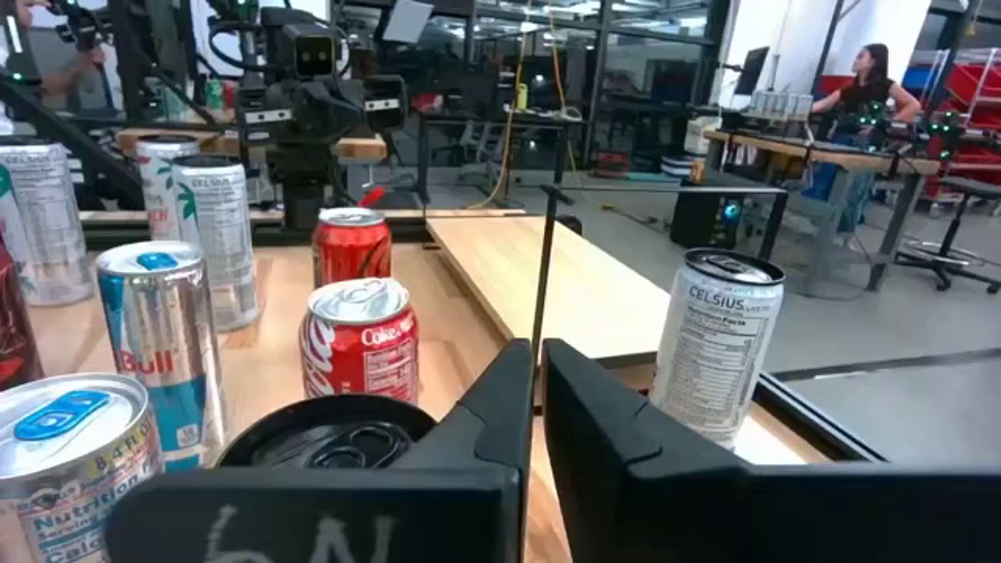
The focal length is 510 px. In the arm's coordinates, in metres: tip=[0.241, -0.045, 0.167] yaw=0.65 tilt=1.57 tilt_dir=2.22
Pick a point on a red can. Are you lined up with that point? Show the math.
Red can: pixel (360, 322)
Where the gripper would land if it went straight down: below the picture
Error right in the picture ≈ -0.075 m
Error up in the picture ≈ 0.136 m
Picture right, in the arm's axes = (cos(yaw), sin(yaw)) = (cos(0.65), sin(0.65)) = (0.796, 0.605)
Picture up, in the arm's axes = (-sin(yaw), cos(yaw)) = (-0.605, 0.796)
Move = error right × picture right + error up × picture up = -0.075 × (0.796, 0.605) + 0.136 × (-0.605, 0.796) = (-0.142, 0.063) m
New position = tip + move = (0.241, -0.045) + (-0.142, 0.063) = (0.099, 0.018) m
Distance to move = √((-0.142)² + 0.063²) = 0.155 m
Lined up (within 0.02 m)? 0.155 ≥ 0.02, so no
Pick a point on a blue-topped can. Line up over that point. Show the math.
Blue-topped can: pixel (150, 272)
Where the gripper would land if it went straight down: below the picture
Error right in the picture ≈ -0.188 m
Error up in the picture ≈ 0.152 m
Picture right, in the arm's axes = (cos(yaw), sin(yaw)) = (cos(0.65), sin(0.65)) = (0.796, 0.605)
Picture up, in the arm's axes = (-sin(yaw), cos(yaw)) = (-0.605, 0.796)
Move = error right × picture right + error up × picture up = -0.188 × (0.796, 0.605) + 0.152 × (-0.605, 0.796) = (-0.242, 0.007) m
New position = tip + move = (0.241, -0.045) + (-0.242, 0.007) = (-0.001, -0.038) m
Distance to move = √((-0.242)² + 0.007²) = 0.242 m
Lined up already (within 0.02 m)? 0.242 ≥ 0.02, so no
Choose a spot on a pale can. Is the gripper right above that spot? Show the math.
Pale can: pixel (728, 283)
Where the gripper would land if it went straight down: below the picture
Error right in the picture ≈ 0.110 m
Error up in the picture ≈ 0.146 m
Picture right, in the arm's axes = (cos(yaw), sin(yaw)) = (cos(0.65), sin(0.65)) = (0.796, 0.605)
Picture up, in the arm's axes = (-sin(yaw), cos(yaw)) = (-0.605, 0.796)
Move = error right × picture right + error up × picture up = 0.110 × (0.796, 0.605) + 0.146 × (-0.605, 0.796) = (-0.001, 0.183) m
New position = tip + move = (0.241, -0.045) + (-0.001, 0.183) = (0.240, 0.138) m
Distance to move = √((-0.001)² + 0.183²) = 0.183 m
Lined up (within 0.02 m)? 0.183 ≥ 0.02, so no
